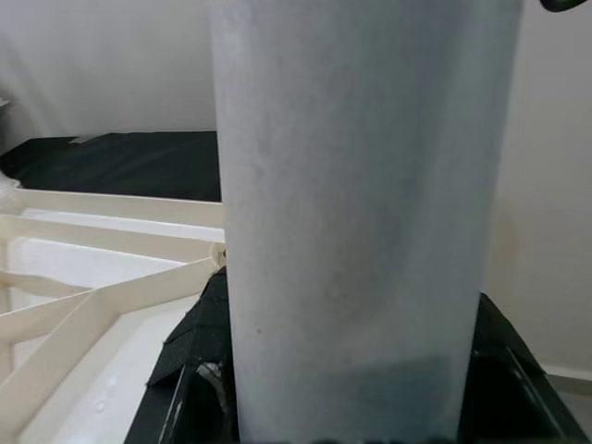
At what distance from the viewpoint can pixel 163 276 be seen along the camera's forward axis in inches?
11.31

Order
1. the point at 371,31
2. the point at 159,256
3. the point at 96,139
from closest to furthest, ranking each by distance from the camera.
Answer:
the point at 371,31 → the point at 159,256 → the point at 96,139

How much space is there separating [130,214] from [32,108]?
0.539 meters

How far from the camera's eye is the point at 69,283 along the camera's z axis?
36.1cm

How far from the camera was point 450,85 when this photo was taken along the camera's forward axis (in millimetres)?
47

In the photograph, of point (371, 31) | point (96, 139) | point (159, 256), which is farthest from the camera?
point (96, 139)

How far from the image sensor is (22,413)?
250mm

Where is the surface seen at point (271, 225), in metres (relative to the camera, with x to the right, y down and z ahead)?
(-0.004, 0.000, 0.053)

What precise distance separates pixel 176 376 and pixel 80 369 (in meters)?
0.267

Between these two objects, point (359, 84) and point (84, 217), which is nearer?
point (359, 84)

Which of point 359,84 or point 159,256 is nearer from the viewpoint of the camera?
point 359,84

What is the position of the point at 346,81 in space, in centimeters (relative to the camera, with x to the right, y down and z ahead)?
(0.6, -1.7, 4.6)

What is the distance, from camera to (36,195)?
445 millimetres

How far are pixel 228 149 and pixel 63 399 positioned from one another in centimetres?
28.5

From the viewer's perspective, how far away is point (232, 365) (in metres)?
0.062

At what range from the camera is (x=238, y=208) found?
56mm

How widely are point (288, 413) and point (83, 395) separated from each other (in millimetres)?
266

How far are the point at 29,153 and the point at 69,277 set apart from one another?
566mm

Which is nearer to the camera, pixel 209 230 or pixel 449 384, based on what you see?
pixel 449 384

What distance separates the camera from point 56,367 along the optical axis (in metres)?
0.270

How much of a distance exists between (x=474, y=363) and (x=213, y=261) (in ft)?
0.795

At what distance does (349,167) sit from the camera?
4.9cm

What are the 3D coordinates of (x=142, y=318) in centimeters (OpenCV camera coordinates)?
(-12.3, 7.5, 29.9)
